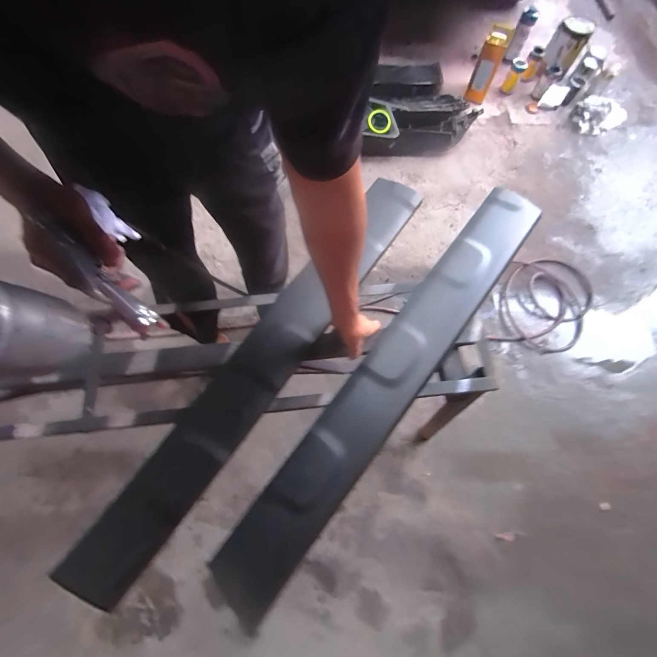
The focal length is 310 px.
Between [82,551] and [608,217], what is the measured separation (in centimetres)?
208.6

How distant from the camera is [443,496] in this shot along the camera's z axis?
102.5 cm

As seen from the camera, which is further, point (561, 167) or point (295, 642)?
point (561, 167)

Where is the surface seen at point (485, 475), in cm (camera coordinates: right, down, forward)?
(53.0, 49.6, 105.2)

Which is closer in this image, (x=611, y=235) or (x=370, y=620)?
(x=370, y=620)

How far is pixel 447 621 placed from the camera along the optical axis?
3.029 ft

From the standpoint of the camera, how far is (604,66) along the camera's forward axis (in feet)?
4.802

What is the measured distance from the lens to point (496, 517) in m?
0.978

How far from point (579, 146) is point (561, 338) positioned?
0.980 metres

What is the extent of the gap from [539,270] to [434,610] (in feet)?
4.094

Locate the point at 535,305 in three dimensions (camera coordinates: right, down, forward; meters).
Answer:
(0.824, -0.091, 1.238)

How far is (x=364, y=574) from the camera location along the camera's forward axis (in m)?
0.927

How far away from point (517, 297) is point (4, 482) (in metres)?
1.974

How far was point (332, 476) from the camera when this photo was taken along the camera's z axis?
1.826 feet

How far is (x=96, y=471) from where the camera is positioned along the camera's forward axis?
1.050 m

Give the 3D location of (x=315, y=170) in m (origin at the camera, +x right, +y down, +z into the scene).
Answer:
(-0.013, -0.157, 0.310)

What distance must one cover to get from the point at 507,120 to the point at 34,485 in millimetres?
2480

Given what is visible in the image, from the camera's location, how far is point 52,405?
106.9 centimetres

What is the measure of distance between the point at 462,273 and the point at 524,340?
2.179 feet

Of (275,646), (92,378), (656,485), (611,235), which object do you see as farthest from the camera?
(611,235)

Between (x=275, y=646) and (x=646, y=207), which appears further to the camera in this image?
(x=646, y=207)

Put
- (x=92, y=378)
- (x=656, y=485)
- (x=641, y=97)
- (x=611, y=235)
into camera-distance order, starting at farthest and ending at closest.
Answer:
1. (x=641, y=97)
2. (x=611, y=235)
3. (x=656, y=485)
4. (x=92, y=378)

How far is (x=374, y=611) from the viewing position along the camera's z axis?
87.9 centimetres
